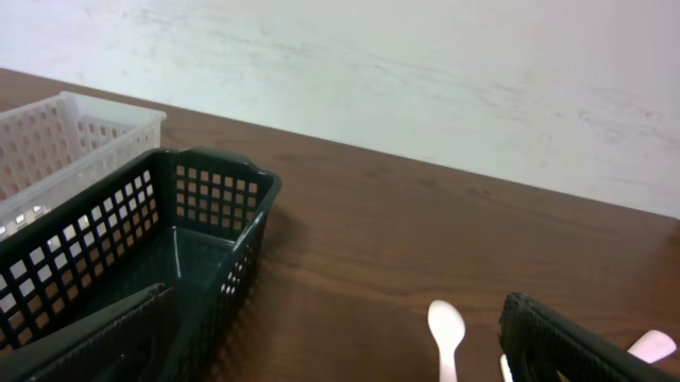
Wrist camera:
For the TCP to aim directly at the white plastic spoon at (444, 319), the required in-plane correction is 10 centimeters right and 17 centimeters down.
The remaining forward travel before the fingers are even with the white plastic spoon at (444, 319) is 17 centimeters.
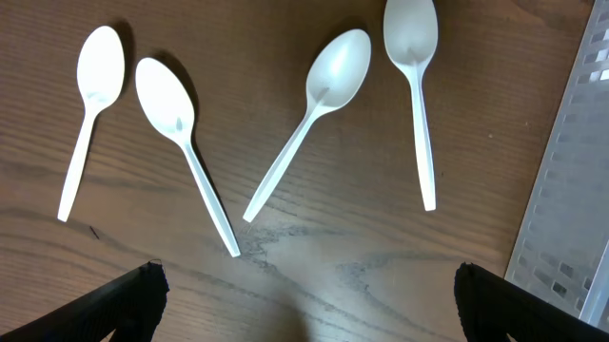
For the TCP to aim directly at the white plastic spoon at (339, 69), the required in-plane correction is 2 centimeters right and 4 centimeters up.
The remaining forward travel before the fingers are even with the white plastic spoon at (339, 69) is 16 centimeters.
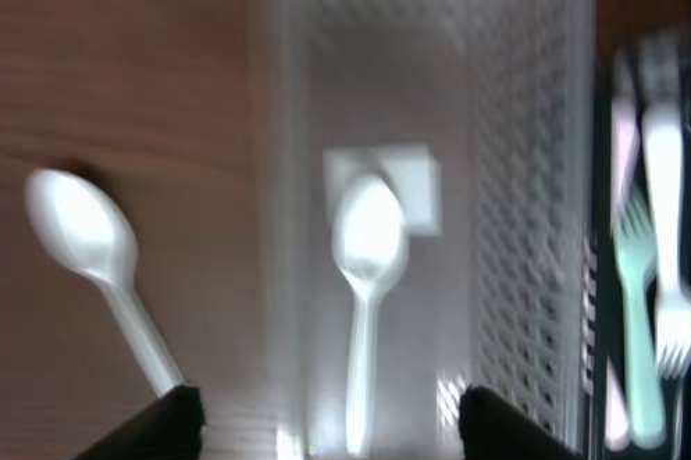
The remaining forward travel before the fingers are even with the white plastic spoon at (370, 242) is 18 centimeters.
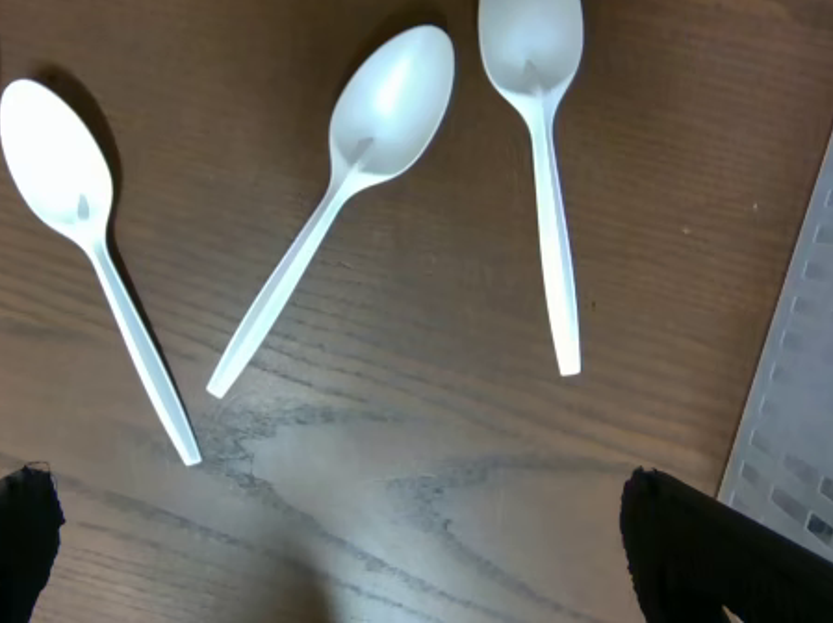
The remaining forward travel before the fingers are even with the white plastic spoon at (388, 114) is 16 centimeters.
